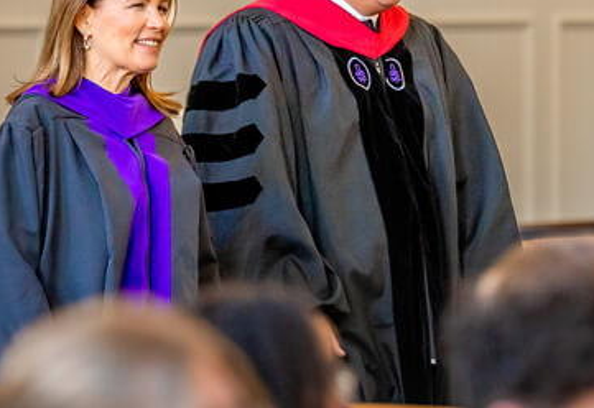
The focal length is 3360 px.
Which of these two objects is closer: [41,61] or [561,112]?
[41,61]

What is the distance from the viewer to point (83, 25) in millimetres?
6659

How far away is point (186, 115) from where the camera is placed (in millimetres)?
7810

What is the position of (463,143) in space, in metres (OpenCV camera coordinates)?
(0.41, -0.15, 8.32)

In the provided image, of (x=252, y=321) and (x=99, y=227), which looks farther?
(x=99, y=227)

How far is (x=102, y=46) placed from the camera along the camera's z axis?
663cm

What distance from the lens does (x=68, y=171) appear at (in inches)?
256

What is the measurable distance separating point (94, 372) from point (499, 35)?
12.3 meters

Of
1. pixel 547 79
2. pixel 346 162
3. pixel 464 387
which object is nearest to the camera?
pixel 464 387

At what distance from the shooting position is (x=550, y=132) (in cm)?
1524

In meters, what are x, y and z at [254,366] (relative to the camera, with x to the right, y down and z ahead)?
(-0.05, 0.18, 3.71)

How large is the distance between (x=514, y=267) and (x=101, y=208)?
3137mm

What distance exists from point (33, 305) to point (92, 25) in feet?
2.11

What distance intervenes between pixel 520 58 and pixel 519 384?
11.9 metres

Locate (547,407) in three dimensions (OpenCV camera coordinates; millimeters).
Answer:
(238, 193, 3201)

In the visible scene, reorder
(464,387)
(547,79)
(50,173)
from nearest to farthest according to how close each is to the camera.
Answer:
(464,387)
(50,173)
(547,79)

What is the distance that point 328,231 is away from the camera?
7729 mm

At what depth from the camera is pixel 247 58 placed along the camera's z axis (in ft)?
25.6

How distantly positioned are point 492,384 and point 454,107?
16.7 feet

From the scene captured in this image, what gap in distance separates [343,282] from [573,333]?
4.48 m

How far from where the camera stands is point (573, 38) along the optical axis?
15335 millimetres

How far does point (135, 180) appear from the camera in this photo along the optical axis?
6.60 m

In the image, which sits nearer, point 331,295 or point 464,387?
point 464,387
